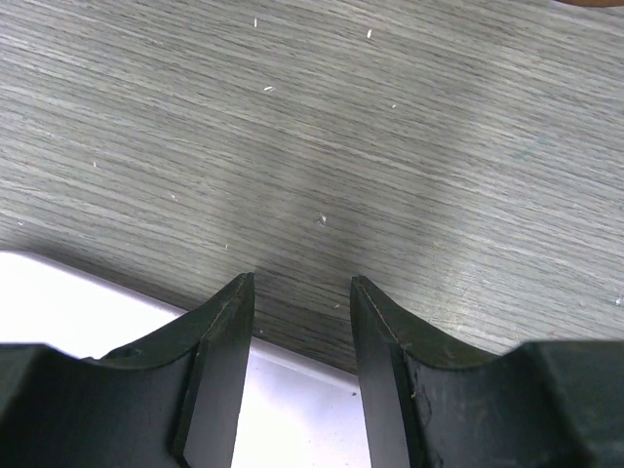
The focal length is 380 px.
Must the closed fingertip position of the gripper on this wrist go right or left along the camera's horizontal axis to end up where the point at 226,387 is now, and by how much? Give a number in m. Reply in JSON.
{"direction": "left", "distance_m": 0.019}

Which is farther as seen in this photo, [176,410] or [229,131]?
[229,131]

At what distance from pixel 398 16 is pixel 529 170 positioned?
0.245ft

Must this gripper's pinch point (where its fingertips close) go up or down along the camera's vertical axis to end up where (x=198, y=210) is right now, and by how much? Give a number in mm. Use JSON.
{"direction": "up", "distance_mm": 29}

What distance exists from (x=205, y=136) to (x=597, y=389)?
0.14 m

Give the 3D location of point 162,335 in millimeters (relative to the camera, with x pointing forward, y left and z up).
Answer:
(87, 33, -22)

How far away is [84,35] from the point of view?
0.492 ft

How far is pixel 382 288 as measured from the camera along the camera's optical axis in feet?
0.50

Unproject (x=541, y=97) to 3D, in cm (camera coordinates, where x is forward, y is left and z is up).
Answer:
(13.8, -8.6, 5.1)

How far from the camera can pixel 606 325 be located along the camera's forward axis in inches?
5.71

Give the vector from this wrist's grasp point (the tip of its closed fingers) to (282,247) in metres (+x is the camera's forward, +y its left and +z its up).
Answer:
(0.003, 0.008, 0.014)

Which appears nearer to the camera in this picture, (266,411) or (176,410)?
(176,410)

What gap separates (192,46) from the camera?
147mm

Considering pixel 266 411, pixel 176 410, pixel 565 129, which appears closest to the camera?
pixel 176 410

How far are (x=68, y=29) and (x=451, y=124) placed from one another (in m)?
0.15

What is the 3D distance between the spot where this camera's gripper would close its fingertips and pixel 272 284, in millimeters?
13

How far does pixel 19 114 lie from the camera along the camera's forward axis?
15.6cm

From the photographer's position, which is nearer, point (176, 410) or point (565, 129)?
point (176, 410)

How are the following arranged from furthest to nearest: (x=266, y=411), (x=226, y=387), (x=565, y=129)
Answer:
(x=266, y=411)
(x=565, y=129)
(x=226, y=387)

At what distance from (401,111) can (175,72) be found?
89 mm

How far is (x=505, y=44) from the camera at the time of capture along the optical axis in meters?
0.14

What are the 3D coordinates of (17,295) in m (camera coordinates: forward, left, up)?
(0.162, 0.124, -0.025)

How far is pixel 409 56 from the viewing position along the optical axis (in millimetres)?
140

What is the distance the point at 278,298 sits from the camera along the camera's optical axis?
0.509 feet

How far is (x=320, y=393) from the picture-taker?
15.6 cm

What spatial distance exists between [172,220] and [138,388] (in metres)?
0.11

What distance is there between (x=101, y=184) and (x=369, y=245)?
0.366 feet
